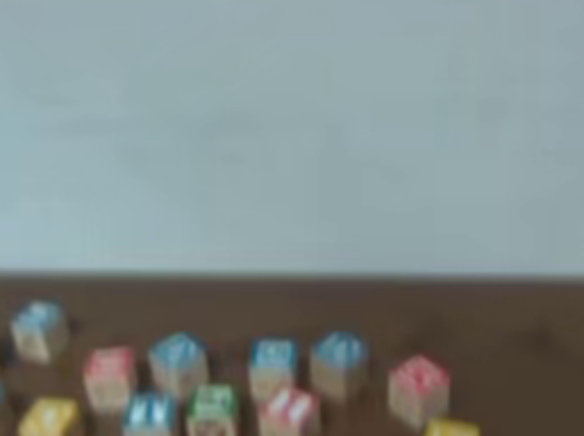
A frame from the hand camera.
If the image were mirrored left to right before planning, on which side, left or right, would the red-bordered cube at (416, 380) appear?
Left.
Which way should the wrist camera pan, left or right, to bring the red-bordered cube at (416, 380) to the middle of the image?
Right.
